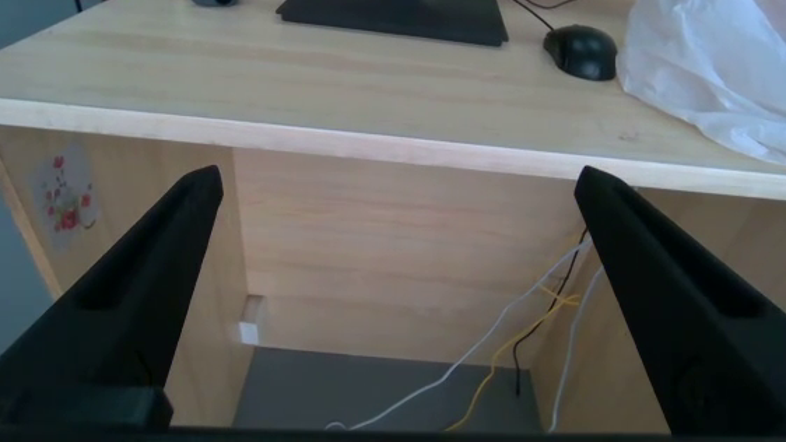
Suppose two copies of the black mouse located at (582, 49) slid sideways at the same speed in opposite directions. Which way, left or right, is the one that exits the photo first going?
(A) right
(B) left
A

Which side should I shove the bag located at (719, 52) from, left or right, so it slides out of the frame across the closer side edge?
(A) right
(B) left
B

